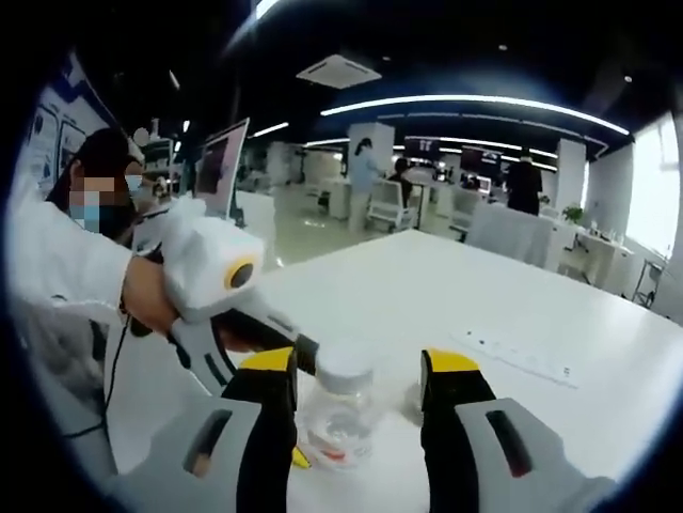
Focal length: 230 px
[request] Please report the distance between the lens and the bottle @ (342,417). [centimetres] No need to be exact.
[reply] Approximately 11 cm
[request] What's the z-distance of the surface at (316,424) from the camera (centimetres)? No need to be exact.
[reply] Approximately 11 cm
[request] which of the surface at (475,167) and the surface at (433,174) does the camera see from farther away
[reply] The surface at (433,174)
[request] How far from the power strip @ (520,358) is the bottle @ (342,417) (centimetres)? No need to be exact.
[reply] Approximately 36 cm
[request] What's nearer the camera in this picture, the table @ (427,288) or the power strip @ (520,358)?
[reply] The power strip
[request] Tell me the distance between the surface at (316,424) and the table @ (427,288). [centimetres] No need to be exact.
[reply] Approximately 47 cm
[request] By what amount is the surface at (351,202) deeper than the surface at (397,324) (centimetres)? No need to be exact.
[reply] Approximately 331 cm
